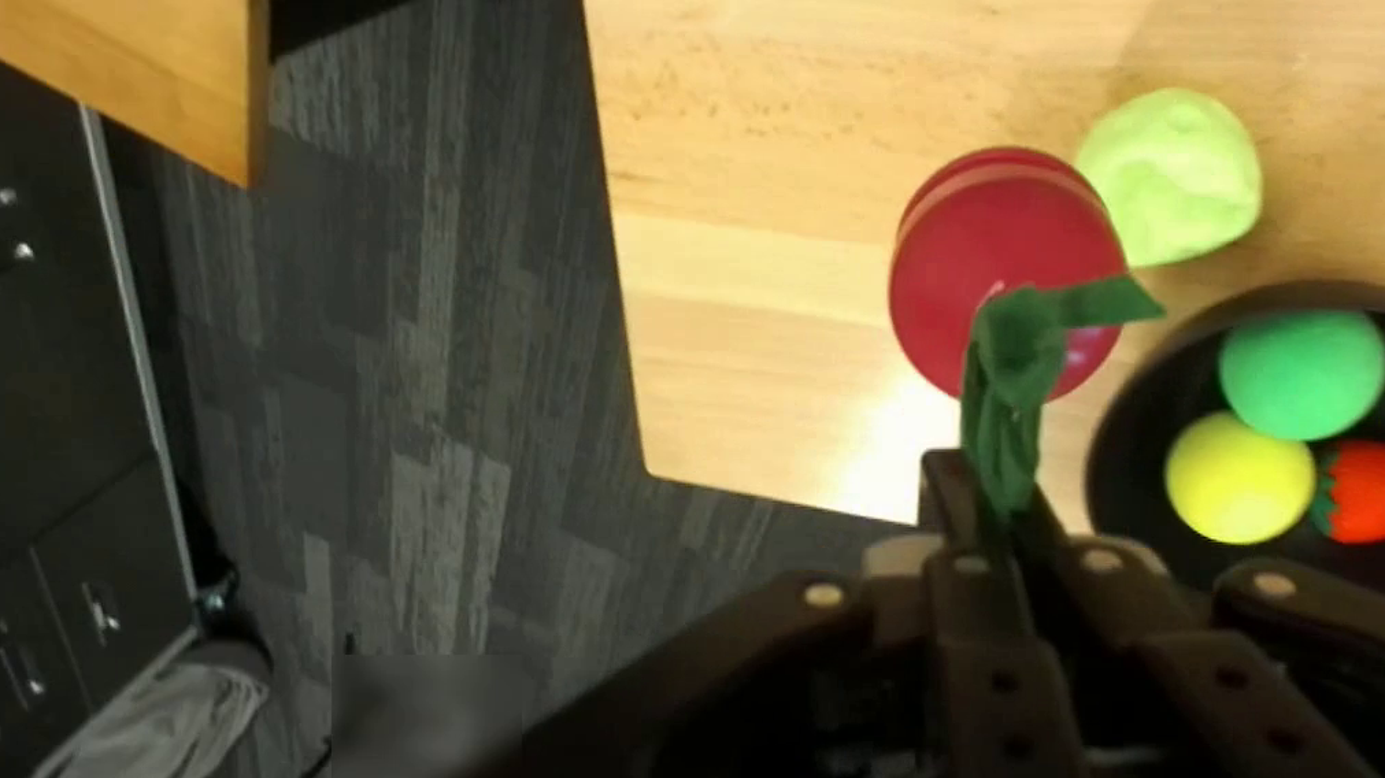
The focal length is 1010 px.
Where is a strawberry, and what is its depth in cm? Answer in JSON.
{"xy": [1380, 489], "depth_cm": 41.7}
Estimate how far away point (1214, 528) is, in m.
0.42
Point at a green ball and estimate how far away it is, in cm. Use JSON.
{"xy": [1304, 373], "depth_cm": 37.2}
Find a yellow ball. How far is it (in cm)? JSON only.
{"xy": [1239, 478], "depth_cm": 41.4}
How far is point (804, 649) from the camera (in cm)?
10.9
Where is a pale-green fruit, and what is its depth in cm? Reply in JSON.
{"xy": [1174, 178], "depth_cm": 35.8}
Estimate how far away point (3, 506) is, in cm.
154.7
